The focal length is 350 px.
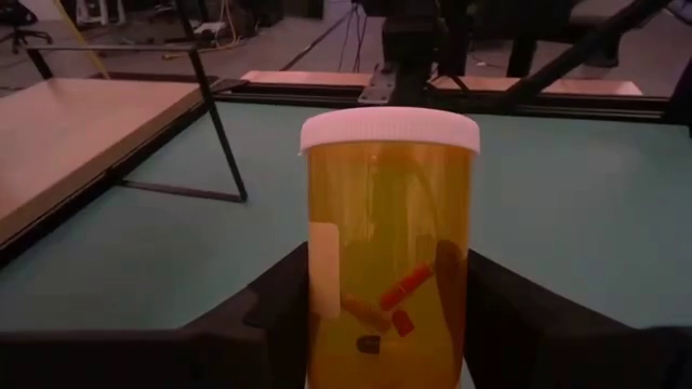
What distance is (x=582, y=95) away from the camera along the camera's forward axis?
1.737 feet

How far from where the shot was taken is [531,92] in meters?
0.499

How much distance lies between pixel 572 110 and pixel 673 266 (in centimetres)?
27.5

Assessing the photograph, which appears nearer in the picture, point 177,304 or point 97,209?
point 177,304

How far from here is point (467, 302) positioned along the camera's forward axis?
84mm

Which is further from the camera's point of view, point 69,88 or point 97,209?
point 97,209

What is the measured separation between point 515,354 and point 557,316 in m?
0.011

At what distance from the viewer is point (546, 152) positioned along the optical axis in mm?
440

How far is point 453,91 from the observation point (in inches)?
22.17

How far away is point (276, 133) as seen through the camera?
1.776ft

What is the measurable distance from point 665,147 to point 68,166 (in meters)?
0.608

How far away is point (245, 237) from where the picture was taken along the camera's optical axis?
14.66 inches

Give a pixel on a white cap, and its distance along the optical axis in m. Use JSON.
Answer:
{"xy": [390, 131], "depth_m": 0.074}

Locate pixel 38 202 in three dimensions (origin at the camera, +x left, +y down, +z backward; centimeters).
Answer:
(18.6, 0.3, -20.7)

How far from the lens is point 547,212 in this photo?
362 millimetres

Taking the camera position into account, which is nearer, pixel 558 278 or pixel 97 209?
pixel 558 278

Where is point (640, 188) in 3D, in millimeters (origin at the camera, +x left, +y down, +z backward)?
(-317, -10, -376)

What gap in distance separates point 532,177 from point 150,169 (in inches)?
19.88
